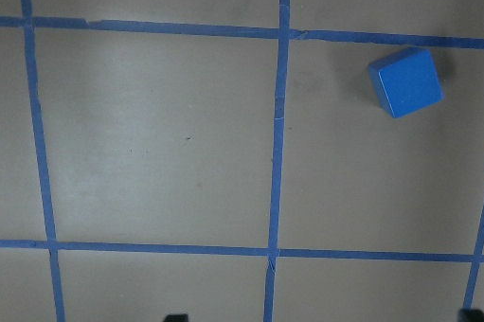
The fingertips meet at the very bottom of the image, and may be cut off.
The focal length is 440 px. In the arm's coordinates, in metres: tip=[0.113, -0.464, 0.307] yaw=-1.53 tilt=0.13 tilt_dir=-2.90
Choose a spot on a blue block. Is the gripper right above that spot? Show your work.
Blue block: at (404, 77)
Where the gripper would land: (291, 148)
Offset right in the picture ≈ 0.101 m
Offset up in the picture ≈ 0.074 m
Picture right, in the arm's axes = (cos(yaw), sin(yaw)) = (cos(-1.53), sin(-1.53)) = (0.041, -0.999)
Picture up, in the arm's axes = (-sin(yaw), cos(yaw)) = (0.999, 0.041)
Move = offset right × picture right + offset up × picture up = 0.101 × (0.041, -0.999) + 0.074 × (0.999, 0.041) = (0.078, -0.098) m
Goal = tip + move = (0.113, -0.464) + (0.078, -0.098) = (0.191, -0.562) m
Length of the move = √(0.078² + (-0.098)²) = 0.125 m
Lined up (within 0.02 m)? 0.125 ≥ 0.02, so no
